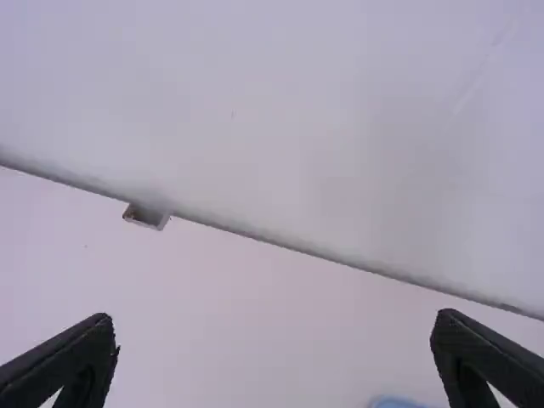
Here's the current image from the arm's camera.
Question: Estimate the camera's range to the surface at (251, 342). Use a full sentence.
Answer: The camera sees the surface at (251, 342) at a depth of 16.4 inches.

Question: How far is the surface at (468, 227) from me, looking through this camera? Use a full sentence.
Answer: Relative to the camera, the surface at (468, 227) sits at a depth of 16.3 inches.

Question: Of the surface at (332, 316) and the surface at (153, 362), which sits deeper in the scene? Use a full sentence.
Answer: Comparing the surface at (332, 316) with the surface at (153, 362), the object at greater depth is the surface at (332, 316).

Question: Need depth of the surface at (61, 22) from the camera. Use a full sentence.
Answer: The image puts the surface at (61, 22) at a depth of 13.2 inches.

Question: Is it the surface at (314, 360) or the surface at (299, 233) that's farther from the camera? Use a full sentence.
Answer: Between the surface at (314, 360) and the surface at (299, 233), the one lying at greater depth is the surface at (299, 233).

Question: Roughly how far is the surface at (314, 360) from the surface at (251, 342) in the actual scene? Use a full sentence.
Answer: The direct distance between the surface at (314, 360) and the surface at (251, 342) works out to 3.3 inches.

